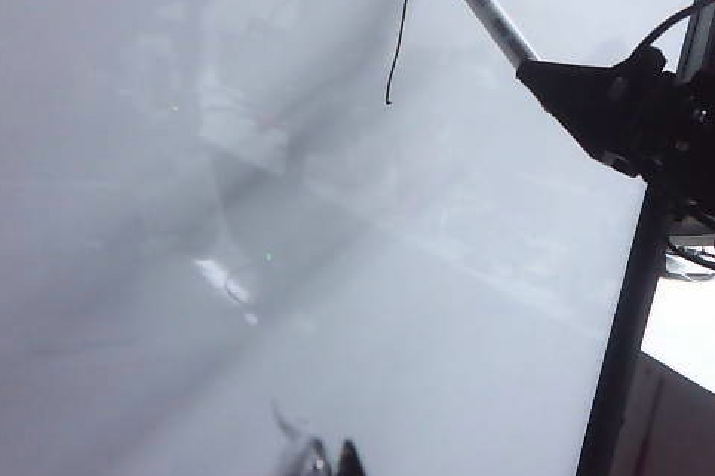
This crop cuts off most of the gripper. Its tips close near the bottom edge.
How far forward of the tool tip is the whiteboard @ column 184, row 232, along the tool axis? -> Looks like 28.1 centimetres.
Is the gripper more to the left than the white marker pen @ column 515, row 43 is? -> yep
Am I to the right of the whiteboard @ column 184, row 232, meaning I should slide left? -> yep
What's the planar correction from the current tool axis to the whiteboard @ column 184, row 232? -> The gripper should go 12.0 centimetres left and 13.7 centimetres down.
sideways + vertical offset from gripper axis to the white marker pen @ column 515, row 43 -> You'd move 8.0 centimetres right and 3.7 centimetres down.
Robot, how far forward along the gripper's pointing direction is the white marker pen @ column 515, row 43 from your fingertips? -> Approximately 34.0 centimetres.
